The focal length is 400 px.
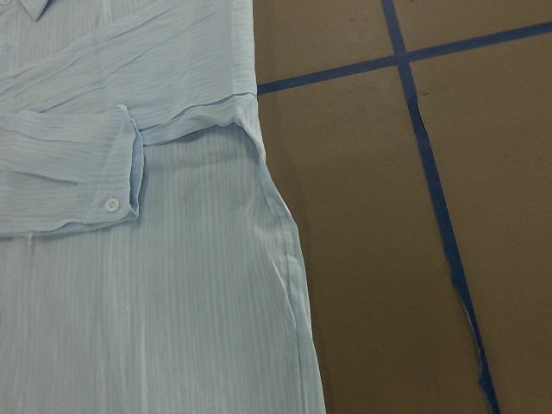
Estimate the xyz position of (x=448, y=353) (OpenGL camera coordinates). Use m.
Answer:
(0.116, -0.100, -0.270)

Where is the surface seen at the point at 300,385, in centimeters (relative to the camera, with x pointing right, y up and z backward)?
(1.6, -12.5, -27.8)

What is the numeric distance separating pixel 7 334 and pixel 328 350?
0.26m

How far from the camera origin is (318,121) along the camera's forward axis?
0.34 m

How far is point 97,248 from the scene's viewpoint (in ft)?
1.11

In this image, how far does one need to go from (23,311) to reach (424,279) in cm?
32.1

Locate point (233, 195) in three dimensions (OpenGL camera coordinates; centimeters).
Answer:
(-3.6, 0.9, -32.9)

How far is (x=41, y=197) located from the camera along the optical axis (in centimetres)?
35.7

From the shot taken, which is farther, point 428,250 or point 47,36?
point 47,36

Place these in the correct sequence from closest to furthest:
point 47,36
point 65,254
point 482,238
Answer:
point 482,238, point 65,254, point 47,36

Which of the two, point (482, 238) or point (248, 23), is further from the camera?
point (248, 23)

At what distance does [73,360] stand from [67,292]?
5.4 cm

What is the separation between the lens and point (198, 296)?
31.1 cm

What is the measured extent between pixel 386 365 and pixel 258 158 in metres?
0.18

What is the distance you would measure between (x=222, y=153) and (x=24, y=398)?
0.816ft

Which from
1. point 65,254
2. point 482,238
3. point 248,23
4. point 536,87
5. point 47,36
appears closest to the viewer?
point 482,238

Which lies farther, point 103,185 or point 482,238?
point 103,185

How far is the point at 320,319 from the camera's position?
0.29 metres

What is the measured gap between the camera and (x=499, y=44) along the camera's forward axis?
0.33m

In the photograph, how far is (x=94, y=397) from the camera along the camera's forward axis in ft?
0.99

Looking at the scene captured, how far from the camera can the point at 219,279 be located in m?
0.31

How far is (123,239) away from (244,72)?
17.7 cm

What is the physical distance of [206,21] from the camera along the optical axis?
388mm
